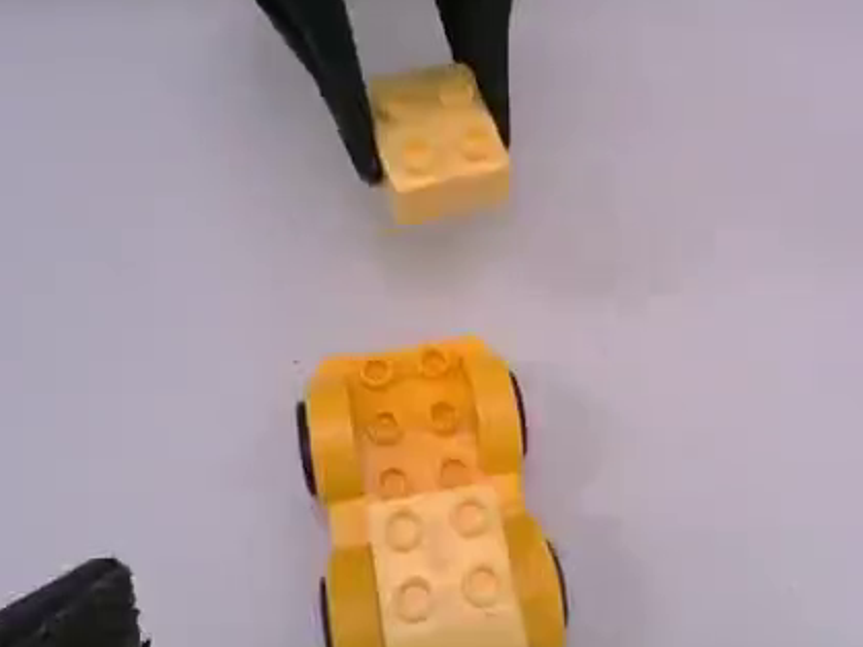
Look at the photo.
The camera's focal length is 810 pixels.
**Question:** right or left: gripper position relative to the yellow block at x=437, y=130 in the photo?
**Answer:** right

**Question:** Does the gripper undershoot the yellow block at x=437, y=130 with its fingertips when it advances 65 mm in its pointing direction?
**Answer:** yes

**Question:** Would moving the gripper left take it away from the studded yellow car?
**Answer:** no

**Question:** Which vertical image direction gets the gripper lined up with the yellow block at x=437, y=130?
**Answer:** up

